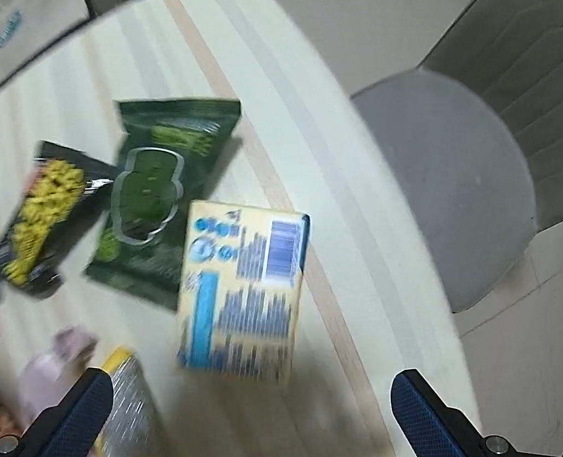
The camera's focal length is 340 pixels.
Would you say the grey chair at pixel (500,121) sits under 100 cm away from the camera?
yes
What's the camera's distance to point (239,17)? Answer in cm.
approximately 23.2 cm
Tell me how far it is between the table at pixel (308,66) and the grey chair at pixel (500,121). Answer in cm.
approximately 51.5 cm
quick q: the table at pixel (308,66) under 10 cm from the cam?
no
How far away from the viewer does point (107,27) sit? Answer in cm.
approximately 23.6 cm
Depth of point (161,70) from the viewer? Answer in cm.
approximately 22.6 cm
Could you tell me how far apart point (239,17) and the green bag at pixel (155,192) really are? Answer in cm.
approximately 15.9 cm
